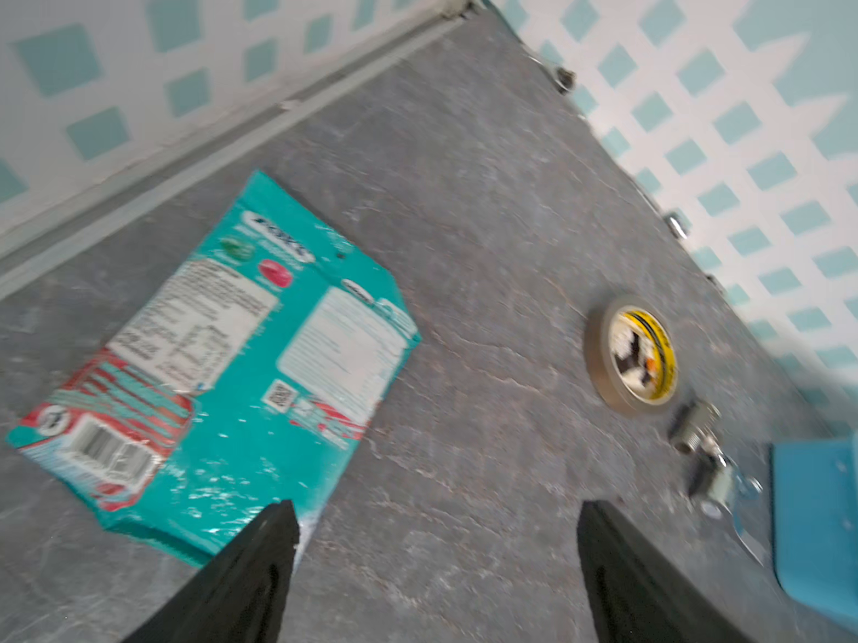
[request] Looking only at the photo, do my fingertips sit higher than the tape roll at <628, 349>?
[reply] no
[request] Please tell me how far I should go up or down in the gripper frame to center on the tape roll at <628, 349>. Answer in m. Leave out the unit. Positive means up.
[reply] -0.08
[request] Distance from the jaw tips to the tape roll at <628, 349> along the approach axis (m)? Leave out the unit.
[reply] 0.22
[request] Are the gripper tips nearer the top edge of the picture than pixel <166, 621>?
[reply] yes
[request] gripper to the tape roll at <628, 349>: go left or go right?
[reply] right
